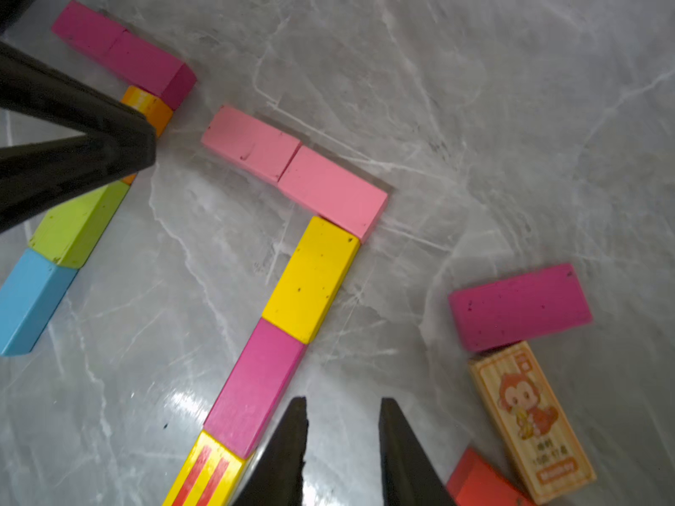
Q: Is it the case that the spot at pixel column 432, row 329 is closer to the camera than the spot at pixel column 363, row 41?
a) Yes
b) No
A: a
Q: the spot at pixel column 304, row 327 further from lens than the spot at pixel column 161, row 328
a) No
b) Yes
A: a
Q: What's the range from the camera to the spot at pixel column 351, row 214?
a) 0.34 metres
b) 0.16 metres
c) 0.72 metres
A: b
